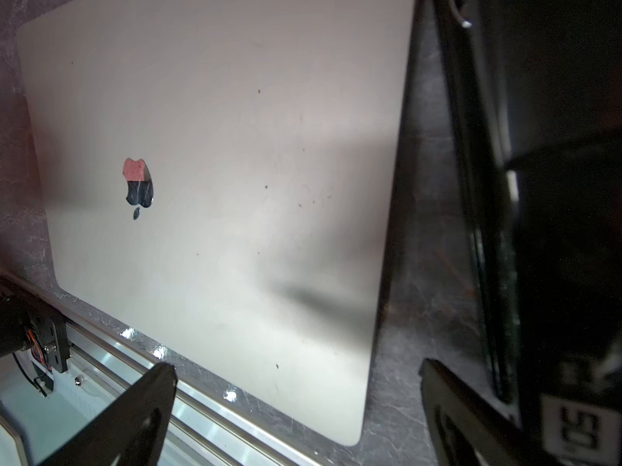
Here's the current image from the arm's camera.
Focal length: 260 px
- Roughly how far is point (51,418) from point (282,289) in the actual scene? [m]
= 0.476
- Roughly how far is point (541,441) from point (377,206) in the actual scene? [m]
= 0.077
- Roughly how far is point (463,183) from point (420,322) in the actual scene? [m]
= 0.056
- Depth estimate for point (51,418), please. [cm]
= 35.2
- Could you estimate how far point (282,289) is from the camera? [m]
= 0.132
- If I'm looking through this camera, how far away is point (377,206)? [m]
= 0.104
